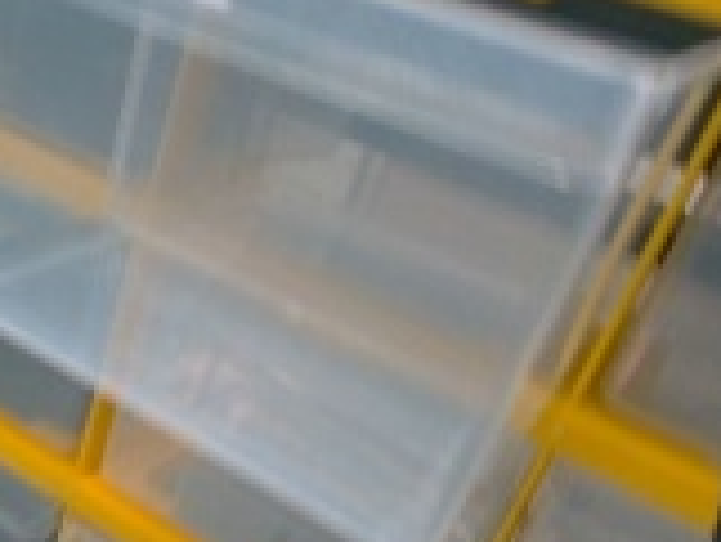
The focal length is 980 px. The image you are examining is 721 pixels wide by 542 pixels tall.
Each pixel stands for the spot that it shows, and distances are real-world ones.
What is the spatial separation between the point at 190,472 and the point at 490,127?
7.55 inches

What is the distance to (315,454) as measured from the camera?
0.157 metres

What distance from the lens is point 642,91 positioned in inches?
4.68

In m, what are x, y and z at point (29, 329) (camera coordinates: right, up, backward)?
(-0.062, -0.011, -0.174)

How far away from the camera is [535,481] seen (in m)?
0.237

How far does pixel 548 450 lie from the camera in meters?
0.233

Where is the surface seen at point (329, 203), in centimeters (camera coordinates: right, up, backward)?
(-0.5, 1.0, -14.5)

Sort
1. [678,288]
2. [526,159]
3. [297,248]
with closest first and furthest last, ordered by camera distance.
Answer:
[526,159], [297,248], [678,288]

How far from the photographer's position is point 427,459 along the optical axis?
0.492ft

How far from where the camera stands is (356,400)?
0.500 feet

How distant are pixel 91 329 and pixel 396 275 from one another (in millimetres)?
58

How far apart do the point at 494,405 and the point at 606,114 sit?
0.045 metres

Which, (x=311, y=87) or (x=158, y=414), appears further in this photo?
(x=158, y=414)

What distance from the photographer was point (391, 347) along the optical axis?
0.148m

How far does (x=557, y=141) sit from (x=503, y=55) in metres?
0.012

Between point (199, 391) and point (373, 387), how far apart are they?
32 millimetres

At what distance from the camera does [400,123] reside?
124 millimetres

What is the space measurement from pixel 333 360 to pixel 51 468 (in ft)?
0.589

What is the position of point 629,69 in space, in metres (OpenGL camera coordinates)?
(0.029, 0.022, -0.119)

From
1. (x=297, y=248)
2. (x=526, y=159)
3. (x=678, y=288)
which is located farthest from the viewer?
(x=678, y=288)

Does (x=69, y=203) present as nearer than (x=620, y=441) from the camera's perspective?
Yes

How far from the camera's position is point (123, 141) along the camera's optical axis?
0.157 meters

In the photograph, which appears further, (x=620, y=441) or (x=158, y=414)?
(x=620, y=441)
